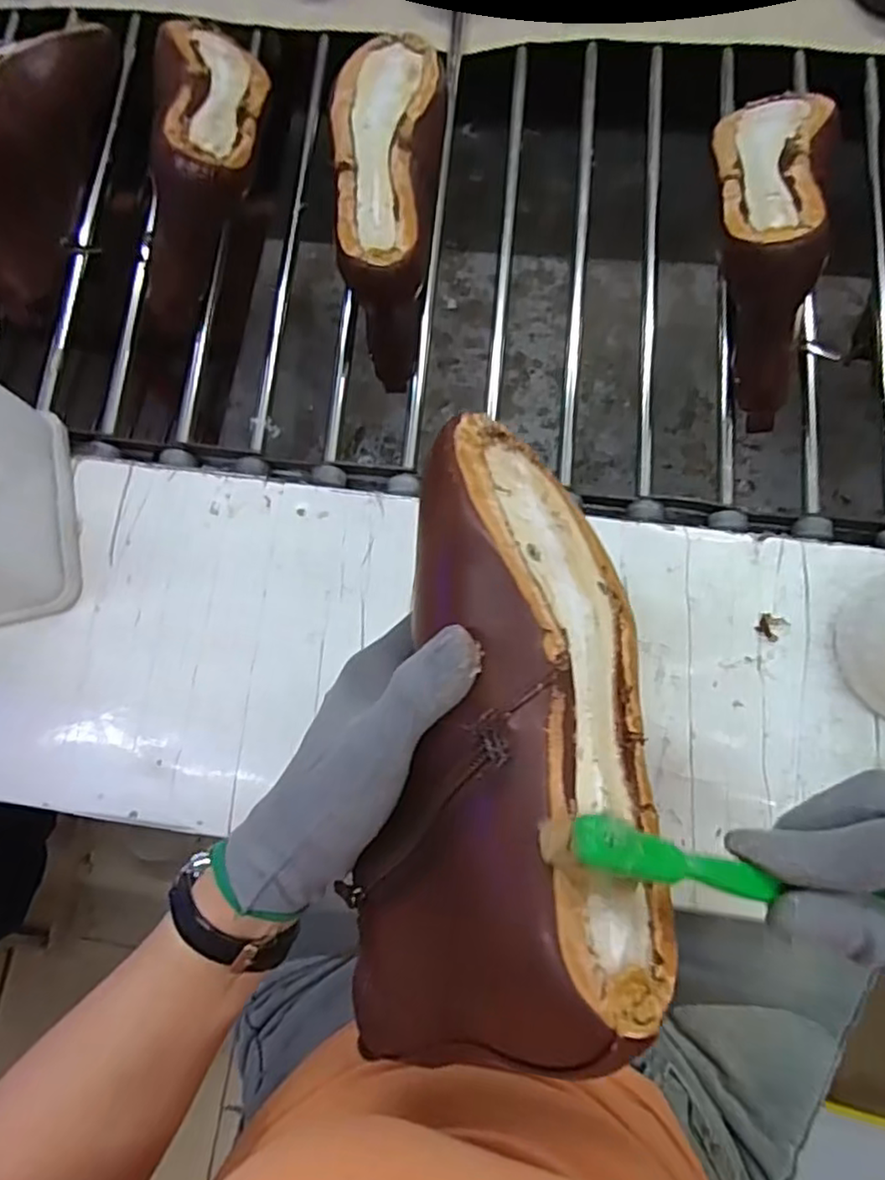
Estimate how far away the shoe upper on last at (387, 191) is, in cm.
53.7
